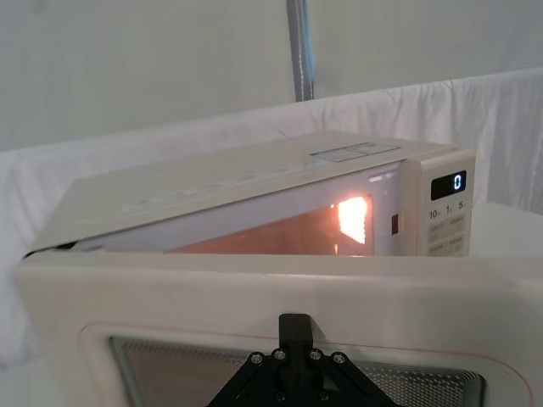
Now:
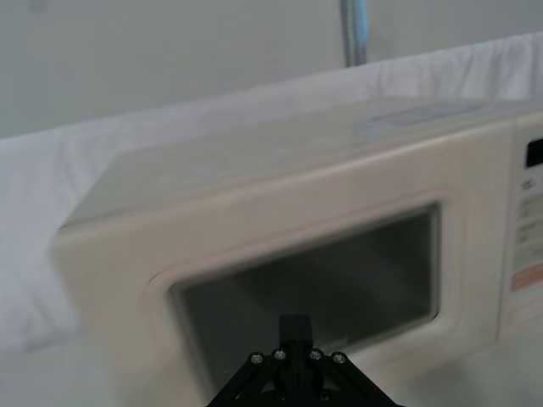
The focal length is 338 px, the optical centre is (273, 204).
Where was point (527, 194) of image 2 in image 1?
[433, 222]
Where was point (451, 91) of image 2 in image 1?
[386, 125]
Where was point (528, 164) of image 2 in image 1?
[432, 198]
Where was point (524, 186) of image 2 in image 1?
[431, 216]
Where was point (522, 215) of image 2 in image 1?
[431, 239]
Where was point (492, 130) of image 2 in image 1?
[403, 169]
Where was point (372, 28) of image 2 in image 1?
[320, 65]
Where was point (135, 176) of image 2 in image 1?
[94, 204]
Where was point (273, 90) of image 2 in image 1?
[227, 120]
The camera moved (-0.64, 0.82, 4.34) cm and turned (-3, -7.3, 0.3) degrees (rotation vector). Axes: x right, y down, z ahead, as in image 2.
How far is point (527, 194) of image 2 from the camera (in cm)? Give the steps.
In image 1: (433, 222)
Lens distortion: small
Corrected for the turn = (433, 222) rotated by (3, 7.3, -0.3) degrees = (489, 204)
Disparity in x = 489 - 527 = -38 px
Pixels from centre = 489 - 273 = 216 px
Depth = (focal length × move right - pixels from centre × move ahead) / disparity = (338 × (-0.64) - 216 × 4.34) / (-38) = (-216.32 - 937.44) / (-38) = -1153.76 / (-38) = 30.4 cm
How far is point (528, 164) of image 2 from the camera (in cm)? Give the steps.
In image 1: (432, 198)
Lens distortion: small
Corrected for the turn = (432, 198) rotated by (3, 7.3, -0.3) degrees = (489, 178)
Disparity in x = 489 - 528 = -39 px
Pixels from centre = 489 - 273 = 216 px
Depth = (focal length × move right - pixels from centre × move ahead) / disparity = (338 × (-0.64) - 216 × 4.34) / (-39) = (-216.32 - 937.44) / (-39) = -1153.76 / (-39) = 29.6 cm
